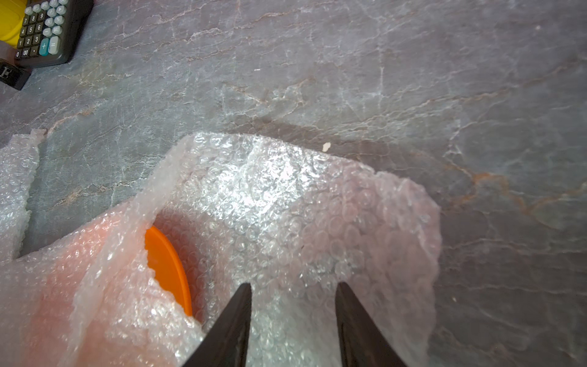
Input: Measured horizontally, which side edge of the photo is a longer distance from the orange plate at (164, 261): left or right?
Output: Right
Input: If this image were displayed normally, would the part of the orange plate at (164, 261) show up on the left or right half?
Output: Left
